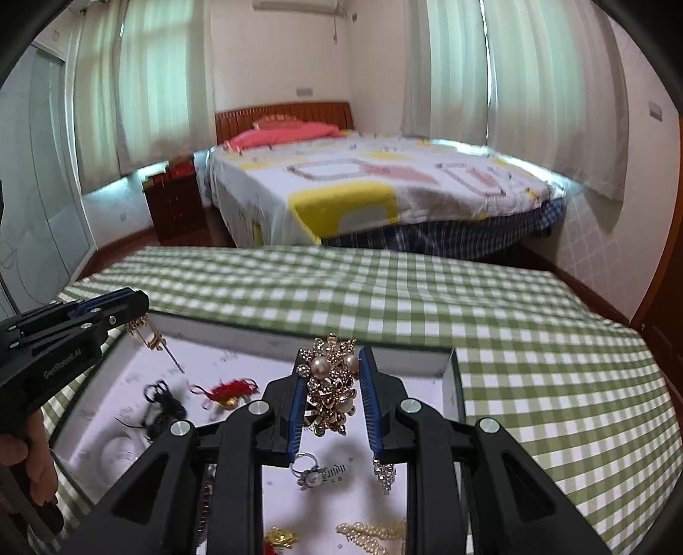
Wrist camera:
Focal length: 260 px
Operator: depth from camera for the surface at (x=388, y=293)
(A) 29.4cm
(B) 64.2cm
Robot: (A)
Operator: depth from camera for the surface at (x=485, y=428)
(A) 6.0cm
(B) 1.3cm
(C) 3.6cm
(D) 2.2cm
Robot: (A)
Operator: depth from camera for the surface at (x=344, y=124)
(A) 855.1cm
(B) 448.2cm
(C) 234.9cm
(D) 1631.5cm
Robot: (C)
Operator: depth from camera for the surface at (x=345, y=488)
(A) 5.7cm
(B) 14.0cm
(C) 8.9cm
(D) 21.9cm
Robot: (B)
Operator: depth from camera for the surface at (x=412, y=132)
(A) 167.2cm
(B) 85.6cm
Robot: (A)
